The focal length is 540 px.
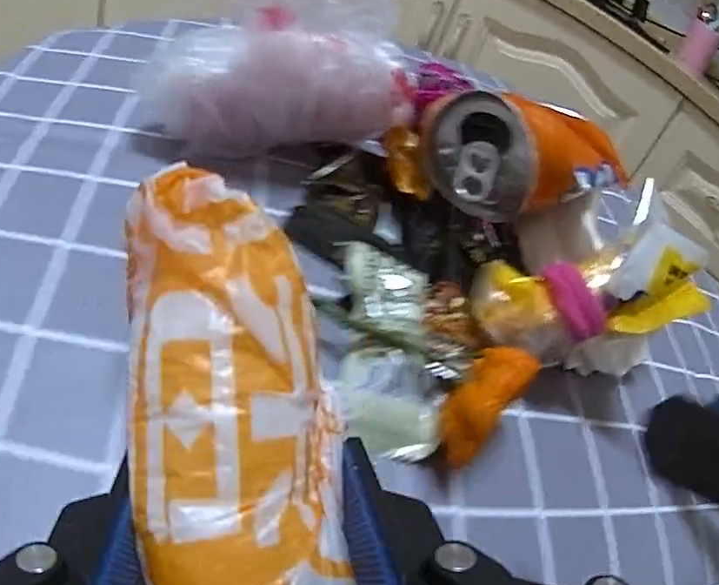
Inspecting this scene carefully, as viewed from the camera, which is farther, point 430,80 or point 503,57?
point 503,57

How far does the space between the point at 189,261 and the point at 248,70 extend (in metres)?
0.121

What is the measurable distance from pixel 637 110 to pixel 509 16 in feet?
0.844

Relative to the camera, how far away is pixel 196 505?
0.084 m

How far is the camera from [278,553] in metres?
0.085

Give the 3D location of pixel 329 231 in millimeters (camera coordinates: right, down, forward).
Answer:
(-11, -22, 198)

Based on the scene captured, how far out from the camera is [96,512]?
0.262 feet

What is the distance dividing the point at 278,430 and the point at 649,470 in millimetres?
178

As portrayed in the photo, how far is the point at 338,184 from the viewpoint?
0.211 meters

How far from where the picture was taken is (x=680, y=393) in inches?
9.37

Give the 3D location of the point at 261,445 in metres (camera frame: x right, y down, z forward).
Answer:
(-0.017, 0.027, 0.091)

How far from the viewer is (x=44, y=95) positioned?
0.704 feet

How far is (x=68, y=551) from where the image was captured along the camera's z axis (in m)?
0.069

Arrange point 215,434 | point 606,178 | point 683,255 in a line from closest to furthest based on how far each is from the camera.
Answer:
point 215,434
point 683,255
point 606,178

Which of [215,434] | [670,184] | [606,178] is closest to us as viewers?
[215,434]

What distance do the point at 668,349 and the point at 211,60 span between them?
26.3cm

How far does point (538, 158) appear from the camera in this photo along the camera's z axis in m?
0.186

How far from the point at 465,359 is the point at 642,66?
0.813m

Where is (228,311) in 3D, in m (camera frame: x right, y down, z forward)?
(-0.024, 0.003, 0.097)

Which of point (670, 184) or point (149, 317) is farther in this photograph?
point (670, 184)

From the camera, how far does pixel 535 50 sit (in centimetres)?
79.8

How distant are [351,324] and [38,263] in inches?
4.14
